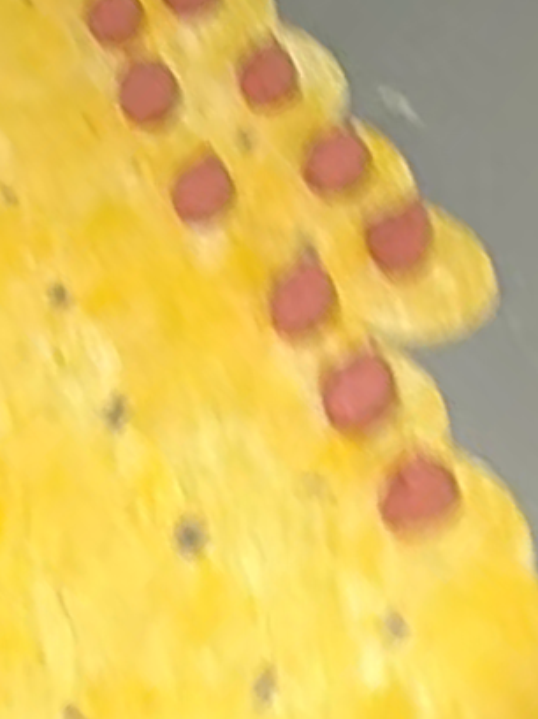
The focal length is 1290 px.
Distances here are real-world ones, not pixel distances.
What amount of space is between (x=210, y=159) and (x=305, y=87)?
0.262ft

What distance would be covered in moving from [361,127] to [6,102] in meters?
0.193

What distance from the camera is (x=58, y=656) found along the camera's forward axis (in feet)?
1.734

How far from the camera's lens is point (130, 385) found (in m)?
0.597

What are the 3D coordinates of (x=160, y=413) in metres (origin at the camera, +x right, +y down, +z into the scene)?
(-0.050, 0.025, 0.590)

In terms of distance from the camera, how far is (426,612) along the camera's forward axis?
557 mm

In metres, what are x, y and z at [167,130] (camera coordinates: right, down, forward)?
(-0.054, -0.123, 0.686)

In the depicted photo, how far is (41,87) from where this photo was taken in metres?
0.694

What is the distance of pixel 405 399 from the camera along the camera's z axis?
606 mm

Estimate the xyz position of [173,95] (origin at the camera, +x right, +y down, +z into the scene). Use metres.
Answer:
(-0.052, -0.144, 0.695)

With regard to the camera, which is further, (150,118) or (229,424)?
(150,118)

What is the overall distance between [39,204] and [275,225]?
12.1 centimetres

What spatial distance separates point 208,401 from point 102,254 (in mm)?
98

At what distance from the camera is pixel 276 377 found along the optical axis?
0.607 meters

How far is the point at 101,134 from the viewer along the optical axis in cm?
68.2

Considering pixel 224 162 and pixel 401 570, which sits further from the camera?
pixel 224 162

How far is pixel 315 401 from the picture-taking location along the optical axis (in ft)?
1.975

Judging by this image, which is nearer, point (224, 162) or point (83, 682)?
point (83, 682)

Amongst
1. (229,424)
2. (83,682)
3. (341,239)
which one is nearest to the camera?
(83,682)

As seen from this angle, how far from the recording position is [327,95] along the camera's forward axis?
0.700 m

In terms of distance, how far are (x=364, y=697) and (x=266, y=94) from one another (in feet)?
1.073

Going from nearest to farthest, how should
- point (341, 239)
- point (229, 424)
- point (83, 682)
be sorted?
1. point (83, 682)
2. point (229, 424)
3. point (341, 239)

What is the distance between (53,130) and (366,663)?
12.67 inches
